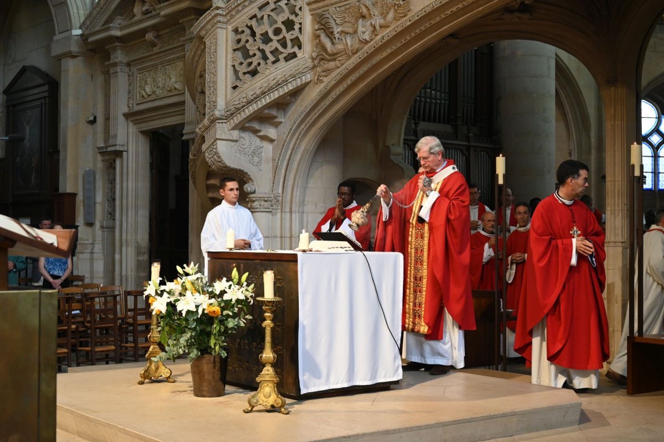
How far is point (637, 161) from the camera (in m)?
5.930
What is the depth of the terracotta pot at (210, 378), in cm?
494.1
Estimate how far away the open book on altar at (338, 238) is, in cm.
516.8
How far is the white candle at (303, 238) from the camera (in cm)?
513.7
